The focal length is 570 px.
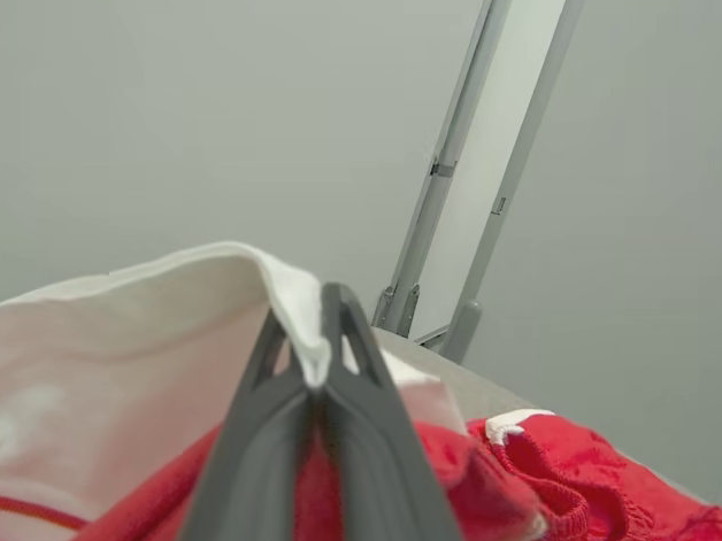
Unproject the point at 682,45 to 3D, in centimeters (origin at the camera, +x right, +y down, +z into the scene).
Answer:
(46.8, -32.8, 83.3)

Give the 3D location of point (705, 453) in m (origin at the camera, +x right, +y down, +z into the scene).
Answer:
(0.527, 0.281, 0.883)

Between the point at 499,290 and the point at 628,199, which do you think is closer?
the point at 628,199

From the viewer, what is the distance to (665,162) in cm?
88.0

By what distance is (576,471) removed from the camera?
0.367 metres

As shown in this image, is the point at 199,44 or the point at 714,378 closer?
the point at 199,44

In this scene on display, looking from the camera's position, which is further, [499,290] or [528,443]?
[499,290]

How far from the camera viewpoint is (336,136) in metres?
0.858

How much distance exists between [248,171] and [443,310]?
0.623 m

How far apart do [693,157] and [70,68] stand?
839 millimetres

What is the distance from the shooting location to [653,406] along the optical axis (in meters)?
0.926

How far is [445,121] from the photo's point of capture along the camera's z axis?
3.609 ft

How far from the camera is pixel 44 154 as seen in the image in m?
0.528

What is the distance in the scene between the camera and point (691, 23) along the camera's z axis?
822mm

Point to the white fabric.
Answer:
(99, 362)

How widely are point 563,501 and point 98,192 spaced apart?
0.520 meters

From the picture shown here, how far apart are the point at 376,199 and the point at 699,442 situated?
64.0cm

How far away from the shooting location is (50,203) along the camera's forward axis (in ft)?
1.802
